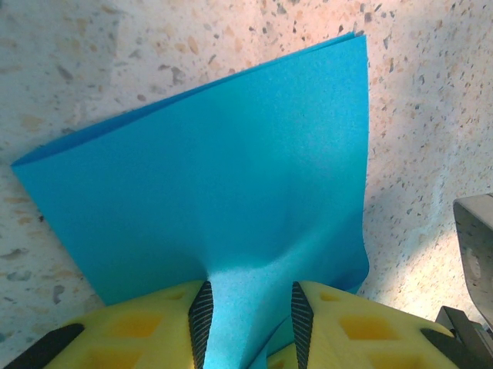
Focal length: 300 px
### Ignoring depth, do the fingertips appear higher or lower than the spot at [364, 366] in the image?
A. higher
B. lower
A

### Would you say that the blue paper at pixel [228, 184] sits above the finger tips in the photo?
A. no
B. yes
B

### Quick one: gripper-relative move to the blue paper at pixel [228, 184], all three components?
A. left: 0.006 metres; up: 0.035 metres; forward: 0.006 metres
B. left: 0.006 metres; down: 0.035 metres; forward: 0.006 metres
A

